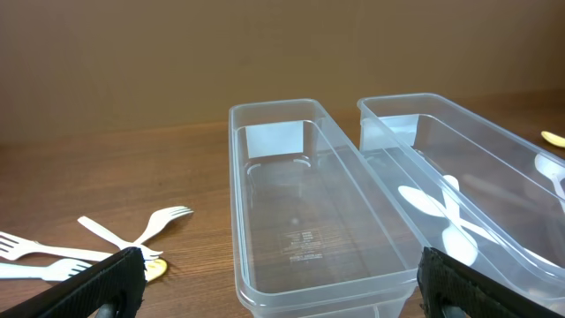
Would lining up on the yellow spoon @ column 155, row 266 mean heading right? No.
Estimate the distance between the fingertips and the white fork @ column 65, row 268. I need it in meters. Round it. 0.30 m.
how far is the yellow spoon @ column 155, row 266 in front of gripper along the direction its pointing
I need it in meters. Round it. 0.14 m.
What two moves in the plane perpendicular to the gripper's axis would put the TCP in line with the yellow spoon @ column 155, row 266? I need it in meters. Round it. 0.13 m to the left, then 0.15 m down.
